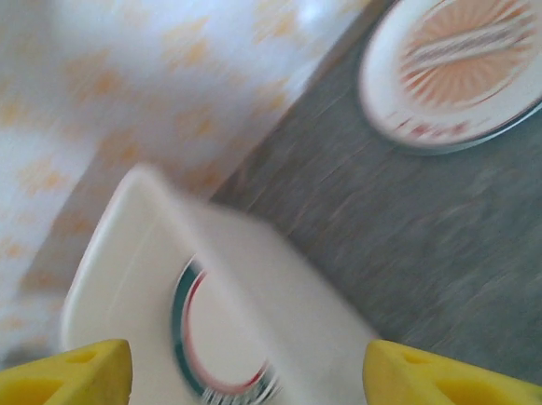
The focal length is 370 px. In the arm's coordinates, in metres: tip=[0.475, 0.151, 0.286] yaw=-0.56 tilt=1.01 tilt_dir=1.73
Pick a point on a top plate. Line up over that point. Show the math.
Top plate: at (451, 70)
Spot straight below the gripper: (503, 325)
Error right in the picture ~ -0.005 m
Error up in the picture ~ 0.217 m
Picture right, in the arm's axes = (cos(yaw), sin(yaw)) = (cos(-0.56), sin(-0.56)) = (0.847, -0.531)
Picture up, in the arm's axes = (-sin(yaw), cos(yaw)) = (0.531, 0.847)
Move = error right * picture right + error up * picture up = -0.005 * (0.847, -0.531) + 0.217 * (0.531, 0.847) = (0.111, 0.186) m
New position = tip + move = (0.475, 0.151) + (0.111, 0.186) = (0.586, 0.337) m
Distance to move = sqrt(0.111**2 + 0.186**2) = 0.217 m
Lined up already (within 0.02 m)? 0.217 >= 0.02, so no
